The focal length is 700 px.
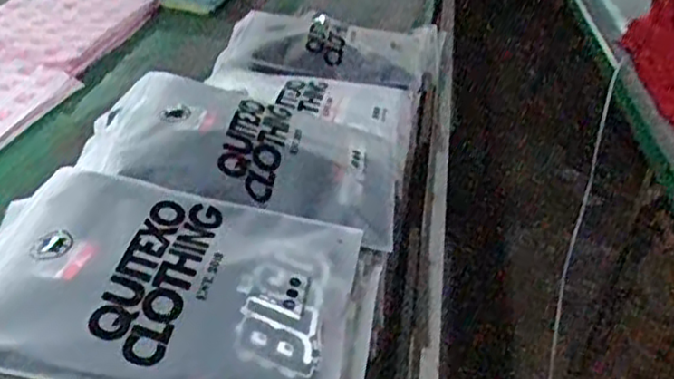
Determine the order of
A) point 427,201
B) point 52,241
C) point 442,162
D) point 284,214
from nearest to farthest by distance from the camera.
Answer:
1. point 52,241
2. point 284,214
3. point 427,201
4. point 442,162

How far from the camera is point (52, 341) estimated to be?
54.0 cm

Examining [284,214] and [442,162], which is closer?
[284,214]

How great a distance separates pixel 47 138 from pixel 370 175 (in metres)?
0.54

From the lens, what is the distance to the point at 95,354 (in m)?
0.53

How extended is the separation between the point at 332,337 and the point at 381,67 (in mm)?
625

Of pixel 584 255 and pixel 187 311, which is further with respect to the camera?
pixel 584 255

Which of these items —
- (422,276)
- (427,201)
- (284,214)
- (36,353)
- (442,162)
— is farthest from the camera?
(442,162)

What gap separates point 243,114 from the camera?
816 millimetres

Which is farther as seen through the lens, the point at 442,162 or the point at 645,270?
the point at 442,162

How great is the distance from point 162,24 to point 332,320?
1231mm

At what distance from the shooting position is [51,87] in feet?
4.12

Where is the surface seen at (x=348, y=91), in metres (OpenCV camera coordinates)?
(0.017, -0.147, 1.050)

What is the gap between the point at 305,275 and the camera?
62.5 cm

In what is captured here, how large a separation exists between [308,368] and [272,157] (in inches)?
10.85

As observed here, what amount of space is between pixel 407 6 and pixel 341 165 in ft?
4.91

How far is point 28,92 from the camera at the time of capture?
1219 millimetres

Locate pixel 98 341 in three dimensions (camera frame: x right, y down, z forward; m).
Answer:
(-0.185, 0.117, 0.543)

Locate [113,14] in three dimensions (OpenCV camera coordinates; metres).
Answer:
(-0.513, -0.403, 1.612)

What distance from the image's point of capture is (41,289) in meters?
0.57

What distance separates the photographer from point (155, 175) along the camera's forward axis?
2.399 ft

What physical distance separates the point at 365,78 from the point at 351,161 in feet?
1.12

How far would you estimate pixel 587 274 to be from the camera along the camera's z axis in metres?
1.01
